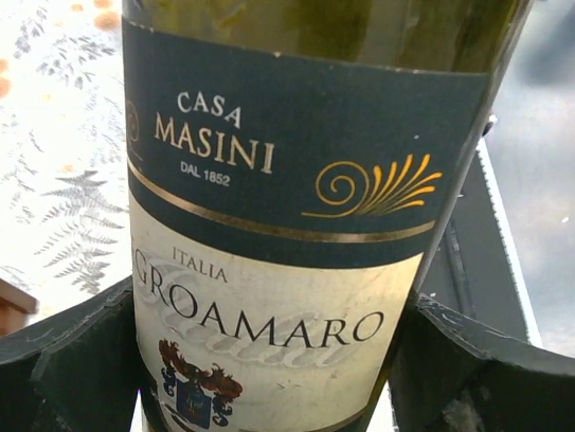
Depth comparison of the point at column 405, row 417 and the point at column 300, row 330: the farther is the point at column 405, row 417.
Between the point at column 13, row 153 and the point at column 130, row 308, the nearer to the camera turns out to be the point at column 130, row 308.
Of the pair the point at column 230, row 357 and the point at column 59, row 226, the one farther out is the point at column 59, row 226.
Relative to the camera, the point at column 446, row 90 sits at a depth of 6.2 centimeters.
